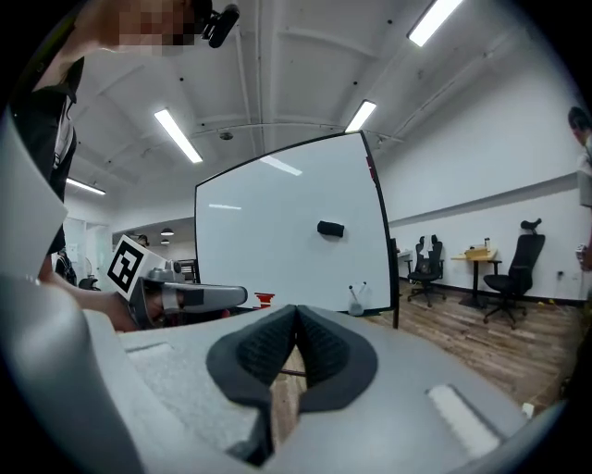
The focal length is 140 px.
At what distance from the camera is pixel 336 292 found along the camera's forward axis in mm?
618

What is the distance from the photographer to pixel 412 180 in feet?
8.16

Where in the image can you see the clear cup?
(356, 300)

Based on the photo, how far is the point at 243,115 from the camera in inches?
80.93

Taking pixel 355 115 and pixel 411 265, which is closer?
pixel 355 115

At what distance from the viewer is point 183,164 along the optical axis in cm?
281.4

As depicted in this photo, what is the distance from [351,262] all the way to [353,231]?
0.457 feet

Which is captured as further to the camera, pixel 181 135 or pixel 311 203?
pixel 181 135

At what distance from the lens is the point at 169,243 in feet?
12.89

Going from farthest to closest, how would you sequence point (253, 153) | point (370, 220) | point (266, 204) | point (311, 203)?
point (253, 153) → point (266, 204) → point (311, 203) → point (370, 220)

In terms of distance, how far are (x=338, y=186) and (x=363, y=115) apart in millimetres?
1957

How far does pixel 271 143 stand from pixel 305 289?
10.399 ft

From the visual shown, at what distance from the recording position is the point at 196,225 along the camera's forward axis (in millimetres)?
925

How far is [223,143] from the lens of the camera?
8.315ft

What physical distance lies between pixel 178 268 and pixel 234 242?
0.66m

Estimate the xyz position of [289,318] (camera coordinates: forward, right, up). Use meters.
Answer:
(0.099, -0.005, -0.065)

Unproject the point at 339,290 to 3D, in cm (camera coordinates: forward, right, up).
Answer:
(61.3, 20.4, -25.5)

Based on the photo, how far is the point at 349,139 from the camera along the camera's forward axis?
624 mm
